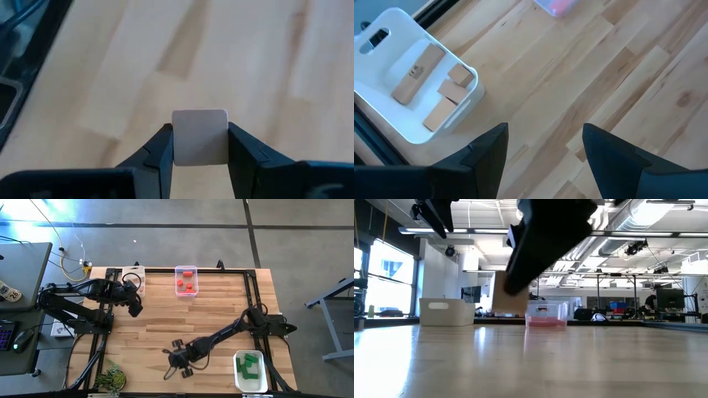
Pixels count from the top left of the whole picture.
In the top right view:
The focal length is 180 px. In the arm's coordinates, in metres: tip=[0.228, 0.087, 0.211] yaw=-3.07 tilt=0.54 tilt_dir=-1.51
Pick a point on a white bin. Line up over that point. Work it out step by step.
White bin: at (399, 54)
Spot straight below the gripper: (538, 134)
Gap right in the image: about -0.268 m
Gap up in the image: about 0.155 m
Image right, in the arm's axes = (cos(yaw), sin(yaw)) = (cos(-3.07), sin(-3.07)) = (-0.997, -0.072)
Image up, in the arm's axes = (-sin(yaw), cos(yaw)) = (0.072, -0.997)
Move = gap right * image right + gap up * image up = -0.268 * (-0.997, -0.072) + 0.155 * (0.072, -0.997) = (0.278, -0.135) m
New position = tip + move = (0.228, 0.087) + (0.278, -0.135) = (0.506, -0.048) m
Distance to move = sqrt(0.278^2 + (-0.135)^2) = 0.309 m
Lined up before moving (within 0.02 m)? 0.309 >= 0.02, so no
